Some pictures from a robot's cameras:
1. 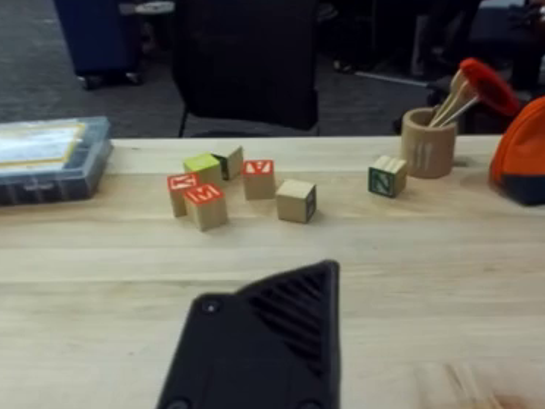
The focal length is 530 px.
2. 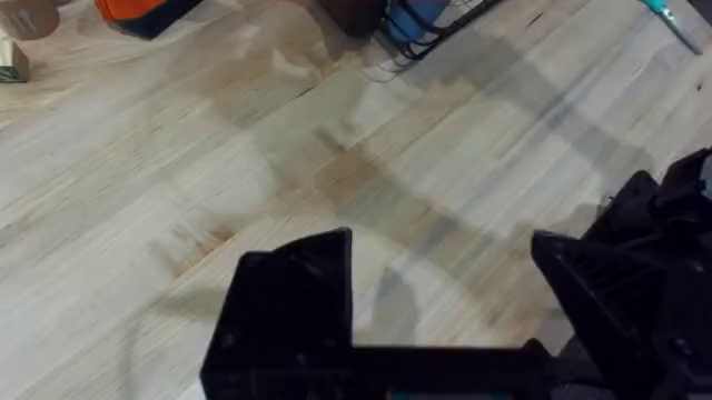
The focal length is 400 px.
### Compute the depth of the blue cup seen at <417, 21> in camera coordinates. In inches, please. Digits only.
18.9

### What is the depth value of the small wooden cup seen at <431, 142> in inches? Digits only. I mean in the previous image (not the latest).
21.5

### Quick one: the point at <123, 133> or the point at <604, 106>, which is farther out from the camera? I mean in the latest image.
point at <604, 106>

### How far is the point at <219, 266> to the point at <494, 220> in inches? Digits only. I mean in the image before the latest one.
10.4

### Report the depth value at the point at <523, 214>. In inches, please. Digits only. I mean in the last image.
21.3

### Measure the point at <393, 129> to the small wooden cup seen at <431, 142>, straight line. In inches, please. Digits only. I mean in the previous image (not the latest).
86.5

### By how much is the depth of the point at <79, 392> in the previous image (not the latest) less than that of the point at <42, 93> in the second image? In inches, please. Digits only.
2.2

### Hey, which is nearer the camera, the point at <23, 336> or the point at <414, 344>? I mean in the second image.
point at <23, 336>

